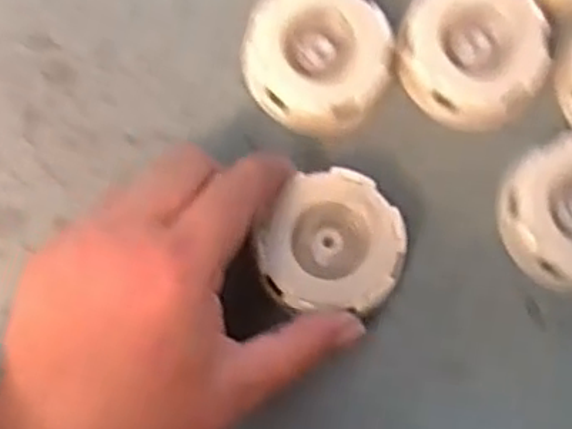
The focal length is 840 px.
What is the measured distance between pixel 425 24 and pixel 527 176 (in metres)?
0.078

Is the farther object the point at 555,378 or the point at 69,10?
the point at 69,10

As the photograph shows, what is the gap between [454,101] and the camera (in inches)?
14.26

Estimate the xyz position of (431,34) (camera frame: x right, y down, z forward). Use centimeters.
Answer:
(6.2, -7.7, 36.3)

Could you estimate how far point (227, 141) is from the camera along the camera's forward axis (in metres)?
0.374

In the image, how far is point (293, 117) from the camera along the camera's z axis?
35.6cm

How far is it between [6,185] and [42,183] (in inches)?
0.59

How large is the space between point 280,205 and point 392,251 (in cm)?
4.9

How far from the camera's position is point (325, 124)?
1.173 ft

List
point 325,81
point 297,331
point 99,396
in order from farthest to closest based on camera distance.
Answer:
point 325,81 > point 297,331 > point 99,396

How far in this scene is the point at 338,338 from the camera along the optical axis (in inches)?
12.88

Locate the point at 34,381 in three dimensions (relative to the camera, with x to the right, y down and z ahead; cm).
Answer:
(-8.4, 5.6, 27.9)

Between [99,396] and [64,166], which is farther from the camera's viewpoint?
[64,166]

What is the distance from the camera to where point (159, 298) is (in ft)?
0.915

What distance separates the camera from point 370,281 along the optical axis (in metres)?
0.339

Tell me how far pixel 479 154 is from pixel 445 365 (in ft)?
0.306

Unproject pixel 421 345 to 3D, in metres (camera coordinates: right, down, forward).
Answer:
(0.057, 0.055, 0.350)

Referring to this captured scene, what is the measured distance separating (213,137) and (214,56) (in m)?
0.037

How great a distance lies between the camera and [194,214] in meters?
0.297

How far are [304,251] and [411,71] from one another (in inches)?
3.65

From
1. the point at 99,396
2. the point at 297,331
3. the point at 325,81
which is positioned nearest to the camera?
the point at 99,396

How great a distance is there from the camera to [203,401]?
28.9 centimetres

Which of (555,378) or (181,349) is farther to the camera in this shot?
(555,378)
